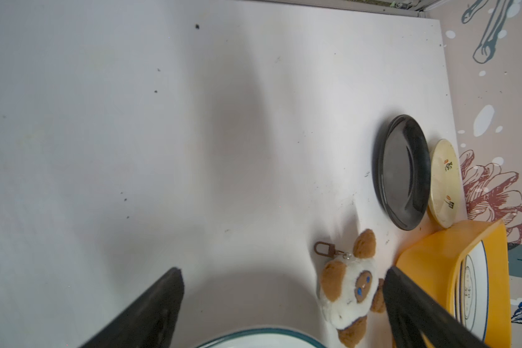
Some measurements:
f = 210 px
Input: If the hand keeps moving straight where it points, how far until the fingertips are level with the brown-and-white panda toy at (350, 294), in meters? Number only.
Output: 0.049
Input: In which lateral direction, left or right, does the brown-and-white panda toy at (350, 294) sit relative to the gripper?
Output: right
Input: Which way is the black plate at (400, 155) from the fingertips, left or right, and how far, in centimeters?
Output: right by 17.9
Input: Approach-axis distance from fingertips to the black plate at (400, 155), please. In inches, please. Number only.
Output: 8.5
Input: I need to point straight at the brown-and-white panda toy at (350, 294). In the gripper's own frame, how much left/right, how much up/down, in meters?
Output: right by 0.060, then down by 0.091
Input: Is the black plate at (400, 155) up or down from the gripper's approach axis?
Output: down
